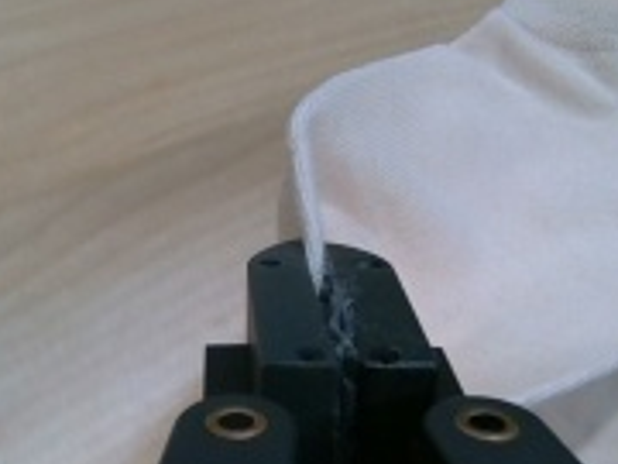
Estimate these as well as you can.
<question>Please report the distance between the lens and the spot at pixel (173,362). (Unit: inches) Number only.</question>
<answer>7.5</answer>
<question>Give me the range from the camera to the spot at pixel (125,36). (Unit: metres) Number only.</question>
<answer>0.258</answer>
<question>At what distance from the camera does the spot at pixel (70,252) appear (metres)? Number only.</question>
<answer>0.197</answer>
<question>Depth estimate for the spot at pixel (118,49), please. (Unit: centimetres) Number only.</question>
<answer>25.3</answer>
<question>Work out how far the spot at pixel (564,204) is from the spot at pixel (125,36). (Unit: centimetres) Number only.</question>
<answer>15.8</answer>
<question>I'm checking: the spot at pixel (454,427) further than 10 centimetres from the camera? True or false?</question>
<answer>False.</answer>
